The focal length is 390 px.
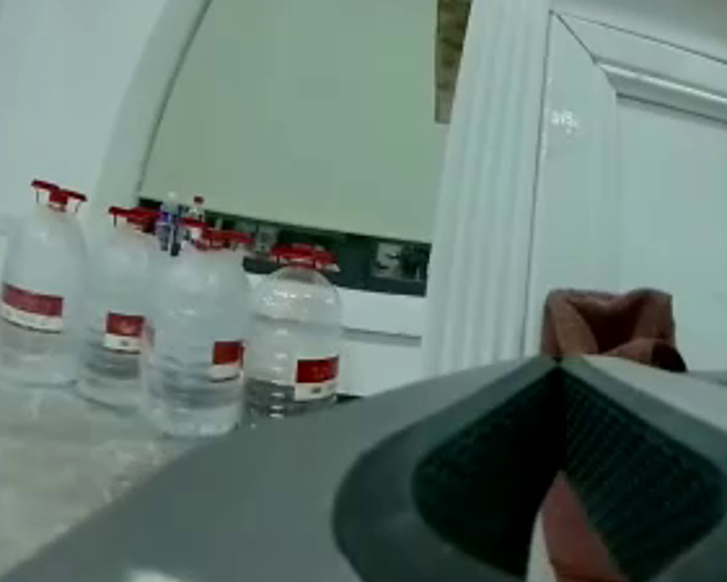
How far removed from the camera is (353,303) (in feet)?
4.23

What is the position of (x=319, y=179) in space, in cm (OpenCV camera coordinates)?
(-17.2, -39.1, 146.4)

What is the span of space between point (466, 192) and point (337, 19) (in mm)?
1644

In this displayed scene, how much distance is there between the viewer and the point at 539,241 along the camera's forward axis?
0.624ft

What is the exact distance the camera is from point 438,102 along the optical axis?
560 mm

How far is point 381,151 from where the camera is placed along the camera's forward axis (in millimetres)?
1415

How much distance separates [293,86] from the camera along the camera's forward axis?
58.56 inches

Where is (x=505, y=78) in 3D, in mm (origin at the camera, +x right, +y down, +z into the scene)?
(73, -118, 189)

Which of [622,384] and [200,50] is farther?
[200,50]

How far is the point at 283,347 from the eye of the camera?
1.06 meters

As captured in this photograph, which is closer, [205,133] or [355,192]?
[355,192]

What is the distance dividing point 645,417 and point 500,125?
0.17 metres

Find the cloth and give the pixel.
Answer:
(593,572)

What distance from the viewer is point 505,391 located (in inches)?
3.71

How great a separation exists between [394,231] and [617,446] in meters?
1.35

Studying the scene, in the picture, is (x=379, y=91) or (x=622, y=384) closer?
(x=622, y=384)

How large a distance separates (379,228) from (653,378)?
53.53 inches

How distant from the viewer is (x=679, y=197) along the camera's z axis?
0.18 m
